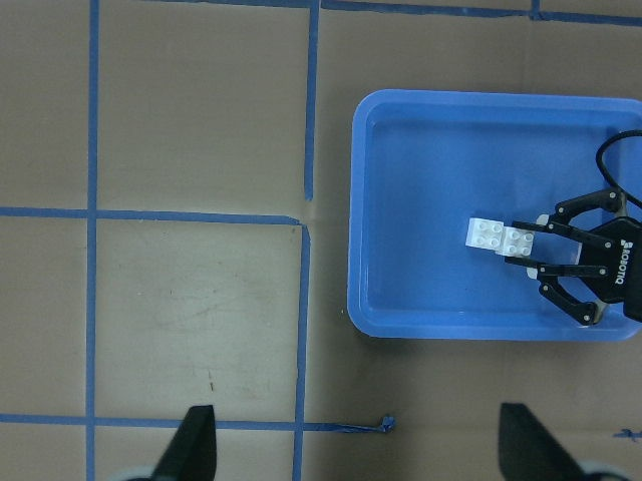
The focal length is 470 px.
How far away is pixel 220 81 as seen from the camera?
51.9 centimetres

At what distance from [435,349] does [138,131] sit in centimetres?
42.0

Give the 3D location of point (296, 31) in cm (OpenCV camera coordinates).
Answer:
(-3.0, -23.5, 51.8)

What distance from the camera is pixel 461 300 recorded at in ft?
1.77

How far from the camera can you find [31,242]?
0.52 m

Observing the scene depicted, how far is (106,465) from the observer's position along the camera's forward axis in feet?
1.78

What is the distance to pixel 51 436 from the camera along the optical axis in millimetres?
538

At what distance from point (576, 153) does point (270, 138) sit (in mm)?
350

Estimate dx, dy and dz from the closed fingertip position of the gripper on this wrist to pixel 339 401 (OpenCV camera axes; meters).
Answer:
(0.006, 0.128, 0.384)

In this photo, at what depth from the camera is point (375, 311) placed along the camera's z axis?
1.752 feet

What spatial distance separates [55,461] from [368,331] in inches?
15.59

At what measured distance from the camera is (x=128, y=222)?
52.6 centimetres

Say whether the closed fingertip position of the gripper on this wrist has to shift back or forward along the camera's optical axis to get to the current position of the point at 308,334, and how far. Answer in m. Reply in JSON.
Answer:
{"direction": "forward", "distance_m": 0.378}

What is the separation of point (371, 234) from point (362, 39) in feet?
0.72

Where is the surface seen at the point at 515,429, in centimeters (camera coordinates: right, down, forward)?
(5.5, 5.3, 13.3)

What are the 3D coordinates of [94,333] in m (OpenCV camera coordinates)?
(-0.262, 0.104, 0.532)

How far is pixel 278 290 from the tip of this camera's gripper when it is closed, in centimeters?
38.0

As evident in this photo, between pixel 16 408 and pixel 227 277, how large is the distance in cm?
28.8

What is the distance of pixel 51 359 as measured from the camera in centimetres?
53.3

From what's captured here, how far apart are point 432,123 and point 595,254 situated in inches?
8.50

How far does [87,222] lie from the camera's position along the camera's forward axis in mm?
525

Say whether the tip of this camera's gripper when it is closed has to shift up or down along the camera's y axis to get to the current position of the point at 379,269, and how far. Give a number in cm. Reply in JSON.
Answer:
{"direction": "up", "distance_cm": 2.7}
